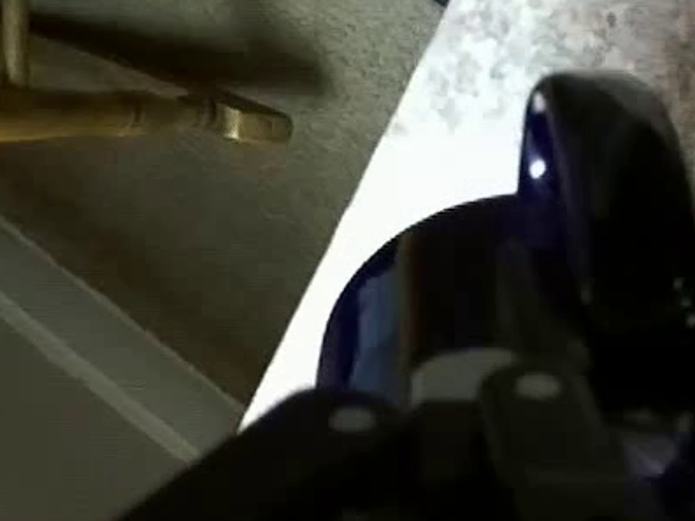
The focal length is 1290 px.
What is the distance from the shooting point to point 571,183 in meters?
0.166

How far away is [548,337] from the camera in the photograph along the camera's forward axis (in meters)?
0.142

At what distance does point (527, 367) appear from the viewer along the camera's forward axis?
12.9 centimetres

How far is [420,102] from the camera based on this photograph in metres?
0.314

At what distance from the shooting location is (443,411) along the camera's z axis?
0.436 ft

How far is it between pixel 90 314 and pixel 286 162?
0.811ft

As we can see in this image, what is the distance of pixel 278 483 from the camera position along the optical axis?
0.111 meters

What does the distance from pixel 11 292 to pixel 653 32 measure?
0.911 metres

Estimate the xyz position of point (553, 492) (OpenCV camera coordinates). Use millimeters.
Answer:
(16, 18, 103)

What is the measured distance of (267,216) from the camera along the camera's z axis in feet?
3.410

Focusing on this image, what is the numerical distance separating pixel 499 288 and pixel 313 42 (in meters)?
0.829

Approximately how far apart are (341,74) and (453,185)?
66.2 cm

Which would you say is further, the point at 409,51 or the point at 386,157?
the point at 409,51

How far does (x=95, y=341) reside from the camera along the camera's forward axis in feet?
3.640

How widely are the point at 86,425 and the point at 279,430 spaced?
0.946 metres

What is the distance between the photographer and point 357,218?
33.2 centimetres

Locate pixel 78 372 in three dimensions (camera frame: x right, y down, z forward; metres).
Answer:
(-0.222, 0.092, 1.078)

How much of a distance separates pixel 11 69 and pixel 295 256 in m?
0.317

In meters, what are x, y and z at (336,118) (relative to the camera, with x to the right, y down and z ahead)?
(-0.008, -0.109, 0.979)
